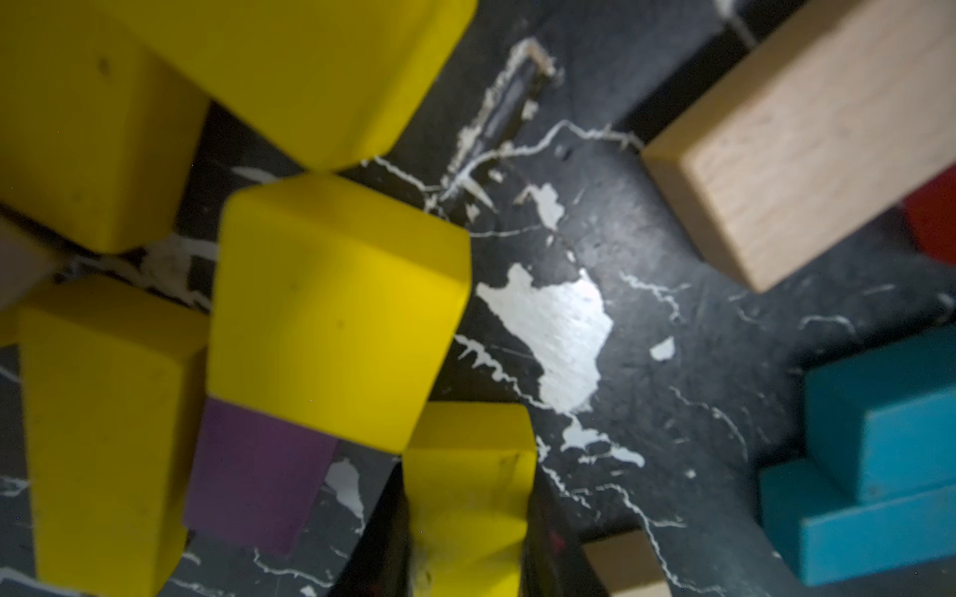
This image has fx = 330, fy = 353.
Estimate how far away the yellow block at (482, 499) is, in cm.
7.6
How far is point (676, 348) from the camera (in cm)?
8.0
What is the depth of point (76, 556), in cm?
8.7
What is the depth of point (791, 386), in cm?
8.4
